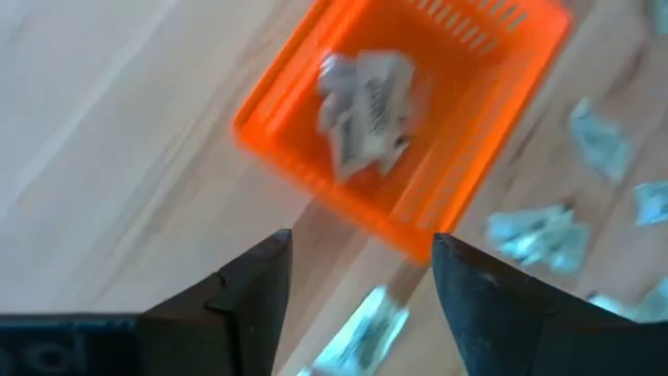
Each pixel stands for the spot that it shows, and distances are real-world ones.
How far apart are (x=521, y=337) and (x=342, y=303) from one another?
15.8cm

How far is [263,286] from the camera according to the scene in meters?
0.07

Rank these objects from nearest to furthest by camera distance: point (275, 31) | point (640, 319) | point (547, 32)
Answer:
point (547, 32)
point (275, 31)
point (640, 319)

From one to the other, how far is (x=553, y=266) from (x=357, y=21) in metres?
0.21

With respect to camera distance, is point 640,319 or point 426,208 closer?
point 426,208

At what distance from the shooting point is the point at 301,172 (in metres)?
0.16

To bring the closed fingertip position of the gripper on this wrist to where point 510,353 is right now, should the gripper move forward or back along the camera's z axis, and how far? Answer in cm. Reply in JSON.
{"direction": "back", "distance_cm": 4.3}

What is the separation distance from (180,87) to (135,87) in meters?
0.03

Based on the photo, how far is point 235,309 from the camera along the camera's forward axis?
0.201ft

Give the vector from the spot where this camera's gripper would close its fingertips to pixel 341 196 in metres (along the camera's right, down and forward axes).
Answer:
(-0.008, -0.016, 0.058)

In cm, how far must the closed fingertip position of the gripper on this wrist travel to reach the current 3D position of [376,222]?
5.8

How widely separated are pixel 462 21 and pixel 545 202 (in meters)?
0.13

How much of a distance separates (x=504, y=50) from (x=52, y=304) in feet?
1.00

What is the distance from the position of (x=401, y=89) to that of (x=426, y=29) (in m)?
0.05

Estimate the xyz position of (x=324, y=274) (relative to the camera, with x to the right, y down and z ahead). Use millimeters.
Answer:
(-8, 51, 211)

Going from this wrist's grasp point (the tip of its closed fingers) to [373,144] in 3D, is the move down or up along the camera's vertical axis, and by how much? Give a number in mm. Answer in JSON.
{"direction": "up", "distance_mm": 47}

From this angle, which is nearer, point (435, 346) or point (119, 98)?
point (119, 98)

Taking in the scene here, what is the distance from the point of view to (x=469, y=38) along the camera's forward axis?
0.22 metres

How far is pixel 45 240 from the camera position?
18.7 cm

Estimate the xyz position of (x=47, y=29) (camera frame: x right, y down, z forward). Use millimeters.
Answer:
(-165, -92, 191)

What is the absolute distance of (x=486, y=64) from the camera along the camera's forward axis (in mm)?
222

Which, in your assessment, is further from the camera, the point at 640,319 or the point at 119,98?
the point at 640,319

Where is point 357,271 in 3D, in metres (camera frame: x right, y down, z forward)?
(0.013, 0.050, 0.214)

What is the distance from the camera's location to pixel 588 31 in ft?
0.80

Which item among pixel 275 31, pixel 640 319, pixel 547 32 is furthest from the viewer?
pixel 640 319

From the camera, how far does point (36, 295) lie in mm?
185

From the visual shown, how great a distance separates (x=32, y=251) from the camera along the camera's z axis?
0.19 metres
